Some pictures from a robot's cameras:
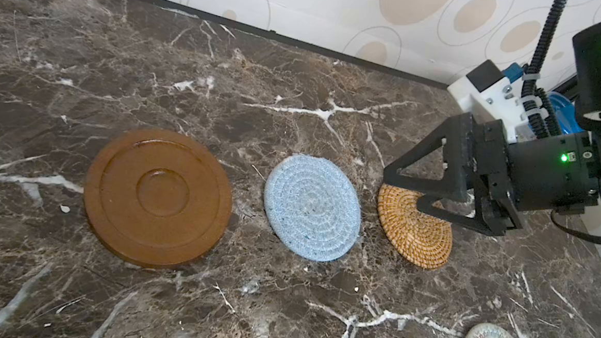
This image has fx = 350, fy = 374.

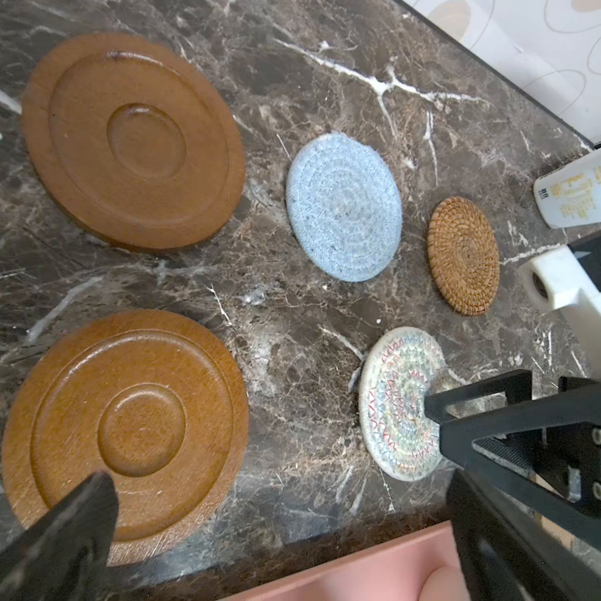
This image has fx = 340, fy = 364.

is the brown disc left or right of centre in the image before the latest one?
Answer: Right
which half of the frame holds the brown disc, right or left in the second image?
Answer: Left
